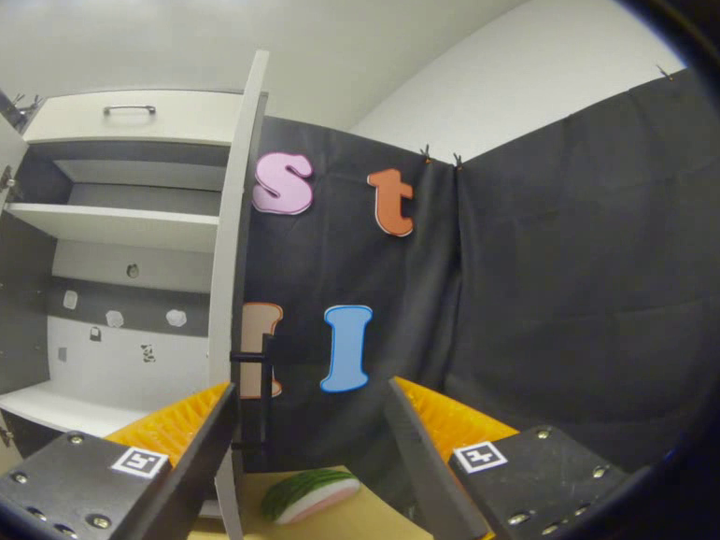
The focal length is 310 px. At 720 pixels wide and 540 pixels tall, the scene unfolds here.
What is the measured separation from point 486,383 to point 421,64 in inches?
73.98

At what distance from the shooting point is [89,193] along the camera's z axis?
51.6cm

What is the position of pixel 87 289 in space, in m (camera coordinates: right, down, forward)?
(-0.673, 0.065, 0.515)

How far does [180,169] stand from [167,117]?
0.498 ft

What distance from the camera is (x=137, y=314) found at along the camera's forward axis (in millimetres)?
576

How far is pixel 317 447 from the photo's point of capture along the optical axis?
794 millimetres

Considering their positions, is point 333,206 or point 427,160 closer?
point 333,206

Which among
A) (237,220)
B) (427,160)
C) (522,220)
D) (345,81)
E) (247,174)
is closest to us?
(237,220)

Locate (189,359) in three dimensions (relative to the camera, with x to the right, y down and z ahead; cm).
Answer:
(-41.0, 25.7, 61.8)

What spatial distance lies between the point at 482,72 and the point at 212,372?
159.6cm

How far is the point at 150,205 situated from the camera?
59.5 centimetres

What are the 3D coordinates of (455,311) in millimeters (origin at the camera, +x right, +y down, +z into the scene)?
(326, 159, 972)

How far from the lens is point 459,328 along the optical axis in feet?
3.115

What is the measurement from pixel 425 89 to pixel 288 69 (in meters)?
0.841

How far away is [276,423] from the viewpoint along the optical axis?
2.497 ft

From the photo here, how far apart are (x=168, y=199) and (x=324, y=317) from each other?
0.566m

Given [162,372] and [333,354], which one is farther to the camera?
[333,354]

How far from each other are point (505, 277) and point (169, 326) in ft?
3.102

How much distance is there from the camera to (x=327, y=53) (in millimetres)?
1306

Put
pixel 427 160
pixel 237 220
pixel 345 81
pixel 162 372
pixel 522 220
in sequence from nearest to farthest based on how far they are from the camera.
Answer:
pixel 237 220, pixel 162 372, pixel 522 220, pixel 427 160, pixel 345 81

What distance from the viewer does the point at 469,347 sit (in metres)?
0.900

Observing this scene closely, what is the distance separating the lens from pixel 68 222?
0.364m

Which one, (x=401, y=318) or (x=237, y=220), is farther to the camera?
(x=401, y=318)
